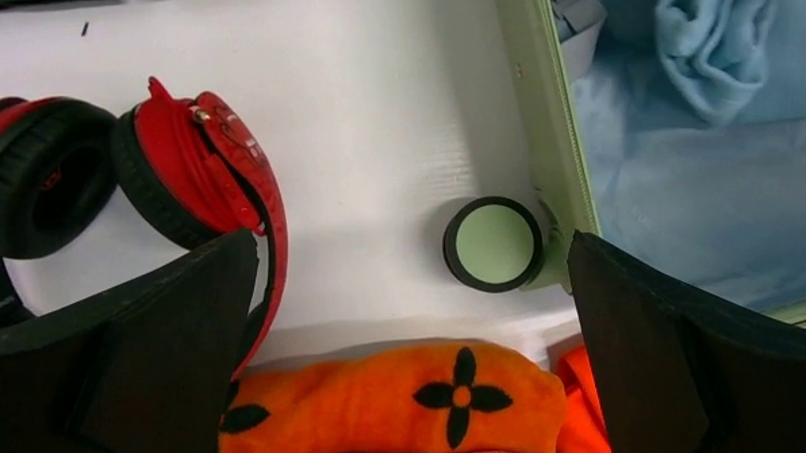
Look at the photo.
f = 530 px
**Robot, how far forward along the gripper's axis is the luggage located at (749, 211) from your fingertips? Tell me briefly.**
13.0 centimetres.

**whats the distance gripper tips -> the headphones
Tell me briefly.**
Approximately 14.9 centimetres.

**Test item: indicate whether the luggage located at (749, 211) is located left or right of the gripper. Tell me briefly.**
Confirmed: right.

